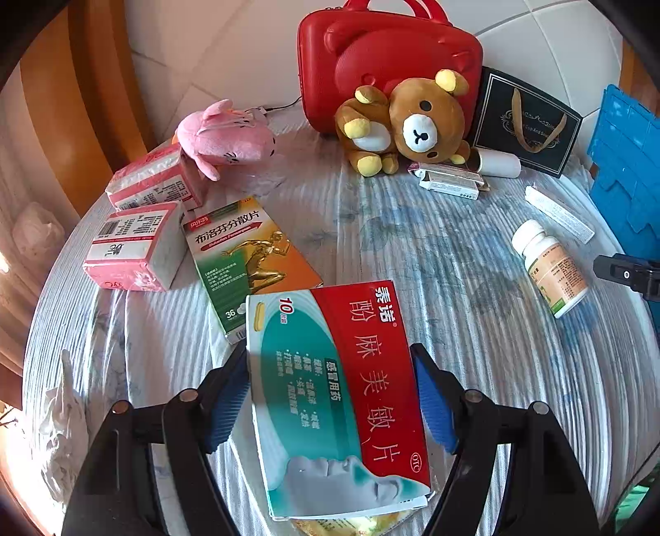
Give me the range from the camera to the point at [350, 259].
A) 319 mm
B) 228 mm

B

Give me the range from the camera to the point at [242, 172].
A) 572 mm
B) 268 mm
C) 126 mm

B

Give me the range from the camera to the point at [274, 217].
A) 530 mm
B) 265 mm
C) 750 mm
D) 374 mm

B

